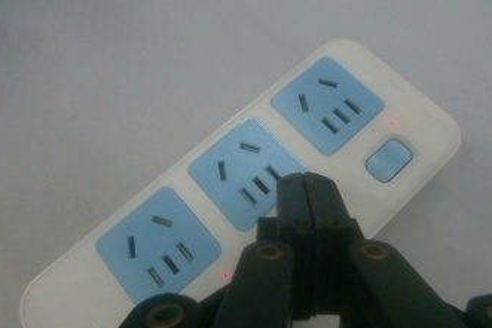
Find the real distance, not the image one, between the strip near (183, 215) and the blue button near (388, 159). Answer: approximately 7.8 centimeters
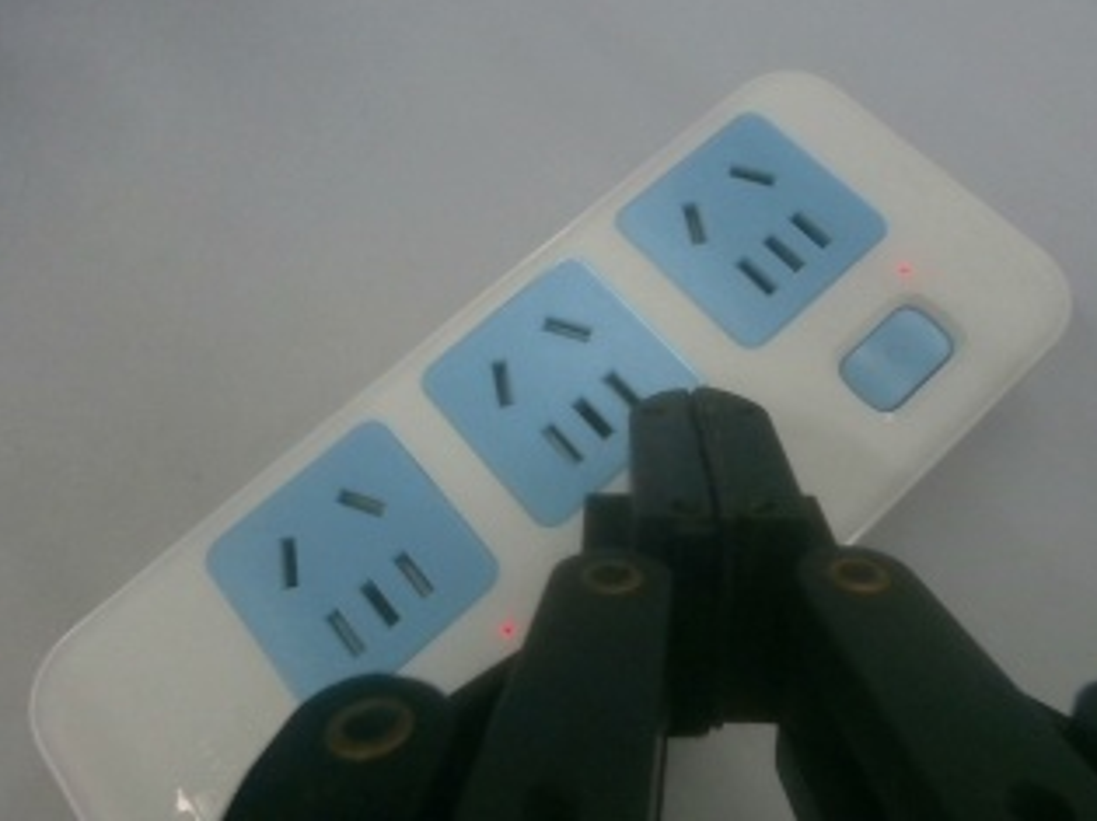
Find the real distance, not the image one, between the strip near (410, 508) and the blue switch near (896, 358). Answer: approximately 7.9 centimeters
